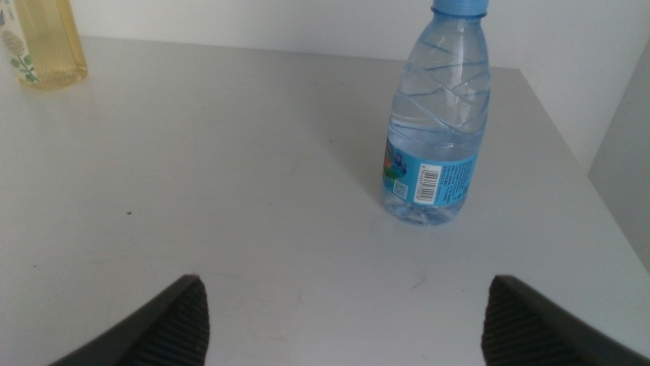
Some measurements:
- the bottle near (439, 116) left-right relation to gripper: Right.
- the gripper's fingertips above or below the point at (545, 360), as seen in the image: Above.
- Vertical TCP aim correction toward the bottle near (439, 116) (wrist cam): Up.
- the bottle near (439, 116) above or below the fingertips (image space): Above.
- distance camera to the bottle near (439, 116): 0.28 meters.
